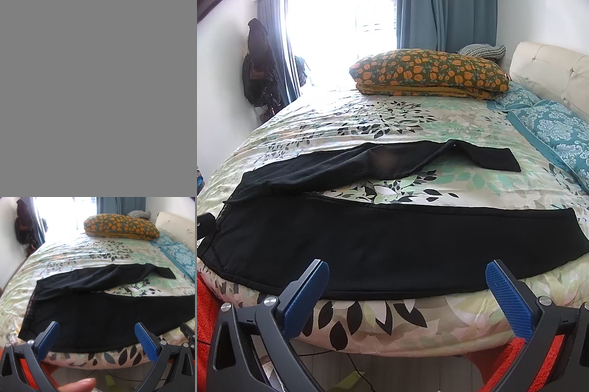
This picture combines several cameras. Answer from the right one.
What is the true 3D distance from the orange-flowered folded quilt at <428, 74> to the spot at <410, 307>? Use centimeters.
~107.7 centimeters
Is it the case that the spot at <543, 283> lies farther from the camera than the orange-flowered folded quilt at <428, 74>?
Nope
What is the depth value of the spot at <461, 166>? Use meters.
~0.463 meters
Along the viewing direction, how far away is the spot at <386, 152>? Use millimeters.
~513 millimeters
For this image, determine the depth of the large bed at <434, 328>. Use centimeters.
~19.7 centimeters
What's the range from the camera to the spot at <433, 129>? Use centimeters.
~65.7 centimeters
